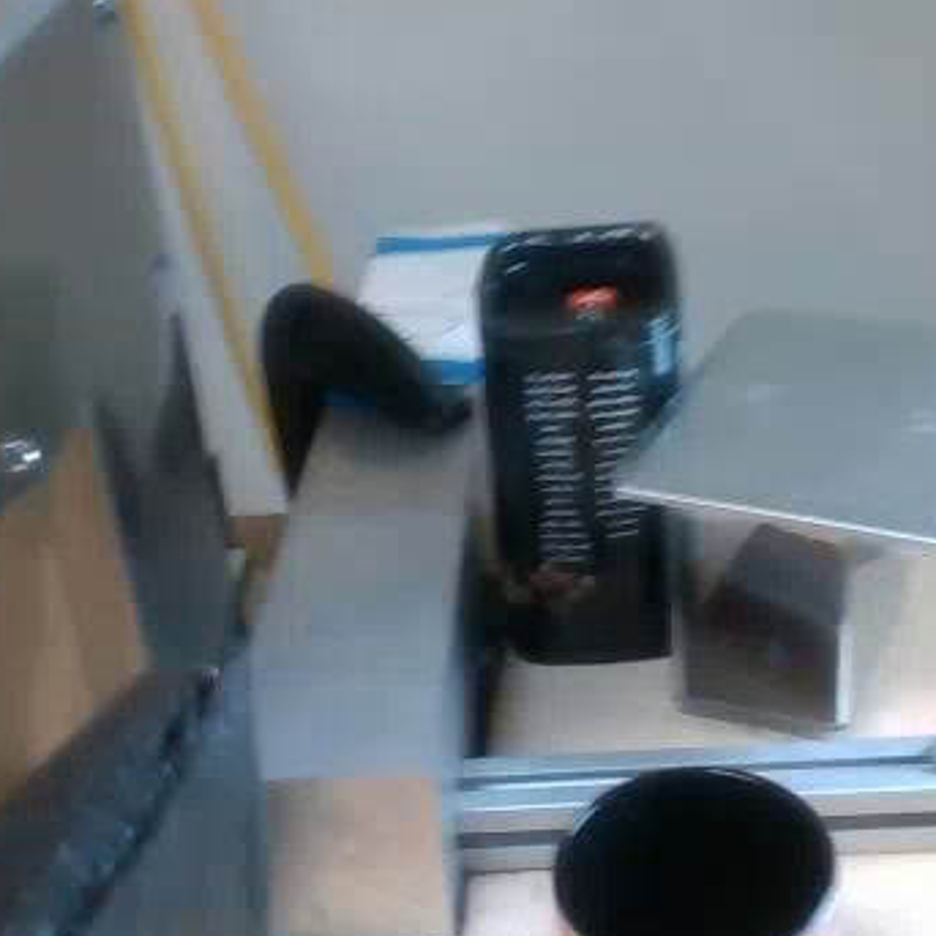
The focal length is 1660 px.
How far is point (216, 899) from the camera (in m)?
0.11
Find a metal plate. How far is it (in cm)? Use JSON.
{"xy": [847, 427], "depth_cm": 64.8}
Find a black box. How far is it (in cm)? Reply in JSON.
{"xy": [579, 440], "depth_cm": 66.7}
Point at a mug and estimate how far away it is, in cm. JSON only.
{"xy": [697, 904], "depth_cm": 51.5}
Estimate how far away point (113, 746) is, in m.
0.10
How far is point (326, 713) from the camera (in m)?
0.58
